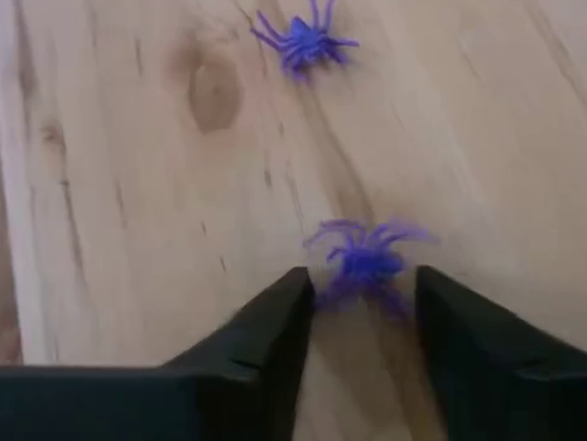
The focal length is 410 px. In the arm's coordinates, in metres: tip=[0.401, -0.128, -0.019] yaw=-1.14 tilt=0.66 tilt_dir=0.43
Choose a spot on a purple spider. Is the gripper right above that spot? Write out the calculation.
Purple spider: pixel (364, 257)
Where the gripper would land: (367, 288)
Gap right in the picture ≈ -0.001 m
Gap up in the picture ≈ 0.007 m
Picture right, in the arm's axes = (cos(yaw), sin(yaw)) = (cos(-1.14), sin(-1.14)) = (0.418, -0.909)
Picture up, in the arm's axes = (-sin(yaw), cos(yaw)) = (0.909, 0.418)
Move = gap right * picture right + gap up * picture up = -0.001 * (0.418, -0.909) + 0.007 * (0.909, 0.418) = (0.006, 0.004) m
New position = tip + move = (0.401, -0.128) + (0.006, 0.004) = (0.407, -0.124) m
Distance to move = sqrt(0.006^2 + 0.004^2) = 0.007 m
Lined up (within 0.02 m)? 0.007 < 0.02, so yes
